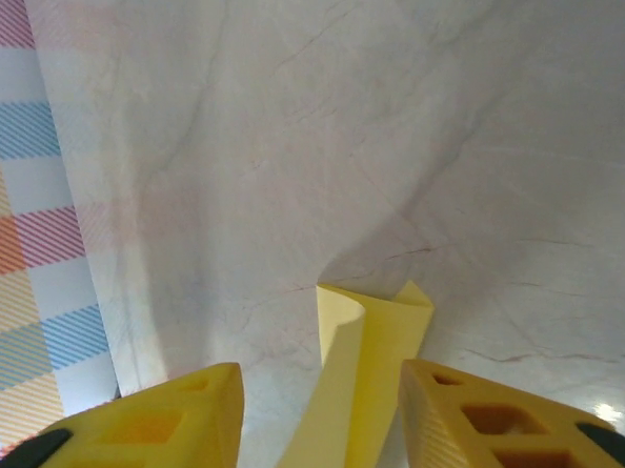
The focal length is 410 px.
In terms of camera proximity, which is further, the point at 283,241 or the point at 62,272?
the point at 62,272

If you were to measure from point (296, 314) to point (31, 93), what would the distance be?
0.67 m

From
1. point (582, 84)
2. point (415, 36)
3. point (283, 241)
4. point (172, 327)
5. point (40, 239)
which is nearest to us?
point (582, 84)

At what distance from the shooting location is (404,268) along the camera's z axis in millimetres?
191

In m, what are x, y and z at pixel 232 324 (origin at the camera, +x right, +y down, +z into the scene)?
(-0.064, 0.072, 0.328)

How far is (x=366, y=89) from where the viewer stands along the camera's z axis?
0.18m

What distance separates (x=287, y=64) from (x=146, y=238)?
0.28 metres

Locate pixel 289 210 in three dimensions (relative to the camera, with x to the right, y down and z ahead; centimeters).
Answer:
(-1.3, -1.4, 24.4)

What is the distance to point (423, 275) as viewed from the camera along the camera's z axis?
0.18 meters

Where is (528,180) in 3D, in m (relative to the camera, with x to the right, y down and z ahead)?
(0.075, -0.019, 0.143)

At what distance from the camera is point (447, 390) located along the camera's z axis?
74 millimetres

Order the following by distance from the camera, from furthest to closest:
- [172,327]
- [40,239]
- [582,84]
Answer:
[40,239] → [172,327] → [582,84]

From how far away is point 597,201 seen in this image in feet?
0.42

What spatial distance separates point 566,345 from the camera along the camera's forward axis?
0.477ft

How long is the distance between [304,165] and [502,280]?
117mm

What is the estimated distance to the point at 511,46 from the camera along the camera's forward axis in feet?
0.45

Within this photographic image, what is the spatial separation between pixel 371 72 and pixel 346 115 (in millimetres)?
24

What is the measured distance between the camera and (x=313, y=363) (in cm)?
26.0

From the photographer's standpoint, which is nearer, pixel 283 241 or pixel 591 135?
pixel 591 135

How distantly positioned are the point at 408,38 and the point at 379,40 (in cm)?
1.5

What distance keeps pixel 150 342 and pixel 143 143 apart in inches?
9.57

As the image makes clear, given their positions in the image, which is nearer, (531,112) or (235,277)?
(531,112)

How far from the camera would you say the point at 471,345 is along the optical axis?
17.4cm
